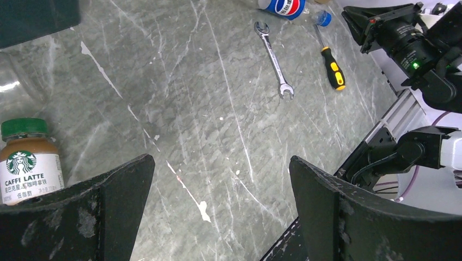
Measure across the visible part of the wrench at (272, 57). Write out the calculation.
Real span ≈ 14.2 cm
Endpoints: (262, 28), (286, 92)
Apparent span = √((286 − 262)² + (92 − 28)²) = 68 px
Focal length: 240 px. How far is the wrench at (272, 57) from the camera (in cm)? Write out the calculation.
Depth = focal length × real span / apparent span = 240 × 14.2 / 68 = 50.1 cm
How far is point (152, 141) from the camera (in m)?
0.349
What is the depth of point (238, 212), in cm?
37.9
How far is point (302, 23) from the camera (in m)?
0.544
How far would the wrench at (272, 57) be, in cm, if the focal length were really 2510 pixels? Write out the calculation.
Depth = focal length × real span / apparent span = 2510 × 14.2 / 68 = 524.1 cm
